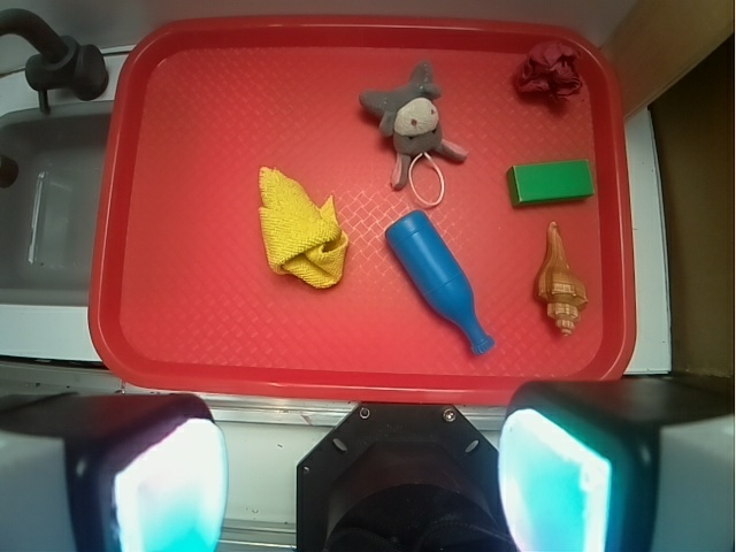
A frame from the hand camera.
> Point to a tan seashell, then give the depth in cm.
(560, 282), 25.9 centimeters
> How far is the surface at (305, 62) located from the folded yellow cloth @ (300, 228) in cm?
Somewhere around 15.3 centimeters.
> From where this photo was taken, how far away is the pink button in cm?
I don't see the pink button anywhere in the frame.
> What's the camera depth reading for the grey sink in cm?
Close to 30.5 centimeters.
> Where in the image can you see the blue bottle?
(436, 277)
> From where this photo was taken, how far away is the surface at (385, 97) in cm?
It's 28.8 centimeters away.
